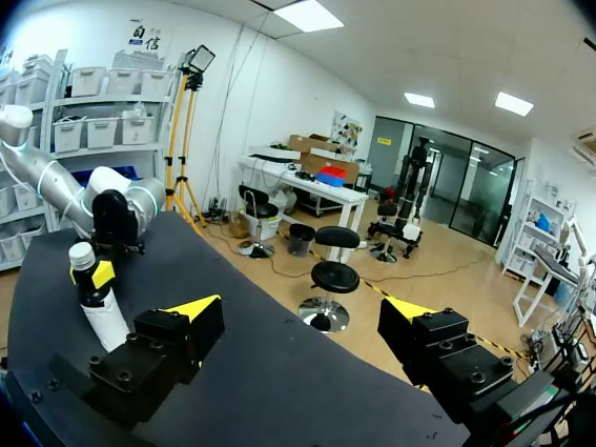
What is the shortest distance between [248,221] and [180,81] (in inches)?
62.95

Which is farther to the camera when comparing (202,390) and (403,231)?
(403,231)

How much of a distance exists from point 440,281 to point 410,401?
96.69 inches

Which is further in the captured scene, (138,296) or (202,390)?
(138,296)

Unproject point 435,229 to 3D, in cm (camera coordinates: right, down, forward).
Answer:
(297.1, 13.4, 413.3)

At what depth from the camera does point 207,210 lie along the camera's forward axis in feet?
8.982

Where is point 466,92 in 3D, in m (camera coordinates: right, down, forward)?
(2.541, -2.013, 2.186)

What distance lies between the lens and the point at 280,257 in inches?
86.06

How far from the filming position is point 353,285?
1.292 metres

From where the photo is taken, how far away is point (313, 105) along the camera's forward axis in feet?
11.215

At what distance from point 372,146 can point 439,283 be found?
172.63 inches

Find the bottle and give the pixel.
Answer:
(100,302)

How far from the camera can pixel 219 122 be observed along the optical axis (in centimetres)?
235.9

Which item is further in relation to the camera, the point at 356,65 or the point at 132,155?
the point at 356,65

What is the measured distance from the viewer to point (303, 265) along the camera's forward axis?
6.916ft

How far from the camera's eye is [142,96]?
1.244 meters

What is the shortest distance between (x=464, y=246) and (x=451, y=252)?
2.602 ft

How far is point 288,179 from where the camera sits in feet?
6.973
